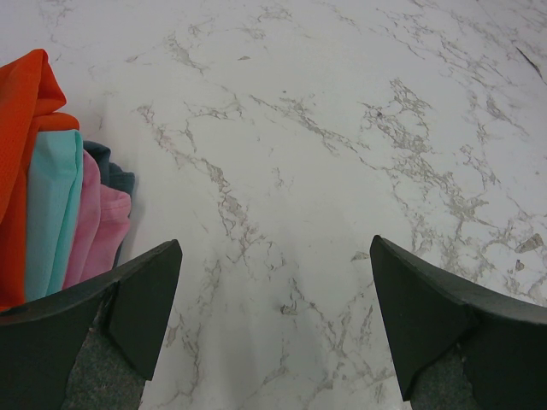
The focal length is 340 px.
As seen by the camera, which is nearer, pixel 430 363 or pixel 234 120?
pixel 430 363

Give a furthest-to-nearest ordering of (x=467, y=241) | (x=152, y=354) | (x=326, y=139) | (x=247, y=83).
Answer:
(x=247, y=83), (x=326, y=139), (x=467, y=241), (x=152, y=354)

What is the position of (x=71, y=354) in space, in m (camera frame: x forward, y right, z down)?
(0.071, -0.044, 0.032)

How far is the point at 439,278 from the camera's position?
0.096m

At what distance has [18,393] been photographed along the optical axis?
0.199 feet

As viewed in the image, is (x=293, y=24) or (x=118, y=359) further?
(x=293, y=24)

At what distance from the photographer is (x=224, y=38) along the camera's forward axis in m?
0.348

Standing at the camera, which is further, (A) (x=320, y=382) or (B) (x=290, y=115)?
(B) (x=290, y=115)

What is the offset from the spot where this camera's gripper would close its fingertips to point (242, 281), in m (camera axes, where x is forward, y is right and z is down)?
(0.070, -0.022, 0.031)

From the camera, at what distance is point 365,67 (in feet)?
1.094

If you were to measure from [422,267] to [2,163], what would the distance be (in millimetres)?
184

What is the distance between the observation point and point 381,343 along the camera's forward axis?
0.665 feet

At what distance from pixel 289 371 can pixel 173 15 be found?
37.2 centimetres

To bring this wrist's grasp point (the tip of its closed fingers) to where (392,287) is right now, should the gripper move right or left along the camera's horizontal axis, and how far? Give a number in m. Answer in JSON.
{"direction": "right", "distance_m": 0.043}

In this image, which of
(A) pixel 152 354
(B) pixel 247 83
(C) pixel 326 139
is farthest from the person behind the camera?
(B) pixel 247 83

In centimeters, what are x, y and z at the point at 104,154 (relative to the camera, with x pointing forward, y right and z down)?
(23.2, -12.1, -3.6)

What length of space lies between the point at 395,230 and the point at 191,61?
249 mm

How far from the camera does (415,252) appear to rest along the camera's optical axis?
0.234 m

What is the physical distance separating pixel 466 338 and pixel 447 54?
0.359 meters

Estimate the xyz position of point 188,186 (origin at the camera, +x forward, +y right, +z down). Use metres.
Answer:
(0.255, -0.068, -0.015)

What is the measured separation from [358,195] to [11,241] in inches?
8.36

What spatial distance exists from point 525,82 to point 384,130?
169 millimetres

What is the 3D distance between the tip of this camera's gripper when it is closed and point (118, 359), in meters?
0.075

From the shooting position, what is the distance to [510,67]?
34.2 cm

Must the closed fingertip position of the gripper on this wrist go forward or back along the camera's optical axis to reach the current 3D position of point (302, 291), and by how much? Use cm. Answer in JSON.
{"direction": "forward", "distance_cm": 6.8}

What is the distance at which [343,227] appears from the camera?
242 mm

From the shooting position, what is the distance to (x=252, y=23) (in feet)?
1.194
